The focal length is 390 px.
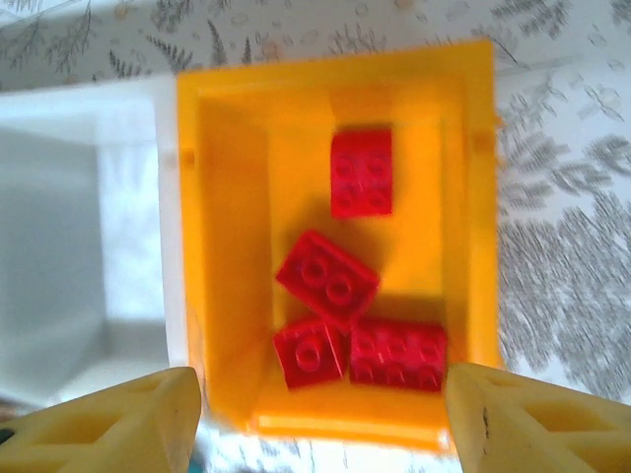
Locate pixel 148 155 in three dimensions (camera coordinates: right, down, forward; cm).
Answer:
(-10.8, -5.2, 24.4)

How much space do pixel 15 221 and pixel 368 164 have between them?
18.6cm

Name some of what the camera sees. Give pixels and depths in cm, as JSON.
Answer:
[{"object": "orange-yellow bin", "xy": [227, 216], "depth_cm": 17.5}]

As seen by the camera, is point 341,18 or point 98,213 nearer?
point 341,18

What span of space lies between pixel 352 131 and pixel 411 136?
0.032 metres

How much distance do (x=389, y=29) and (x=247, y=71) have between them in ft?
0.341

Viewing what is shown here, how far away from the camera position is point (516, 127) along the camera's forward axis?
199 mm

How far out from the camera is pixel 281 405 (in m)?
0.197

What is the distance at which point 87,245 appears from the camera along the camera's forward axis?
0.247 metres

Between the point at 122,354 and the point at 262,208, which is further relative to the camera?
the point at 122,354

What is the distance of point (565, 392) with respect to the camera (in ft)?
0.239

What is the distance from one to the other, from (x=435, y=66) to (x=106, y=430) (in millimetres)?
140

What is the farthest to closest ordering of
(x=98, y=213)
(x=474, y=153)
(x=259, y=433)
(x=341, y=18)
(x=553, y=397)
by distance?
(x=98, y=213)
(x=341, y=18)
(x=259, y=433)
(x=474, y=153)
(x=553, y=397)

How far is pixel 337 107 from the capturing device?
176 millimetres

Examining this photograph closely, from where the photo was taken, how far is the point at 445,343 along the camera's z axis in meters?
0.194

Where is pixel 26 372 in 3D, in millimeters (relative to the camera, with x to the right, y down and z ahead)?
(-158, 74, 205)

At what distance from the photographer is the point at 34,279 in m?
0.210

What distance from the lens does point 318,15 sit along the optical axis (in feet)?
0.714
